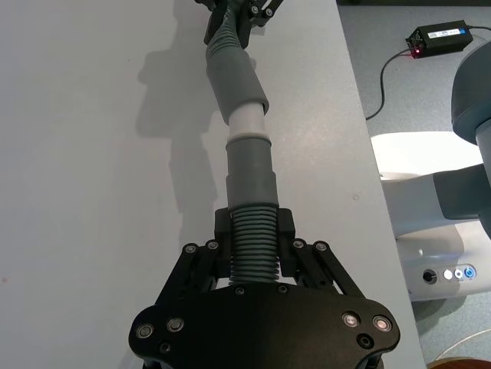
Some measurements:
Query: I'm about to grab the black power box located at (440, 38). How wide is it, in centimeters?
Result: The black power box located at (440, 38): about 12.2 cm.
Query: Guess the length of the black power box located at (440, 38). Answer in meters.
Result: It's about 0.249 m long.
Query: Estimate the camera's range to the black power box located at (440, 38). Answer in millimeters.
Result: Around 1189 mm.
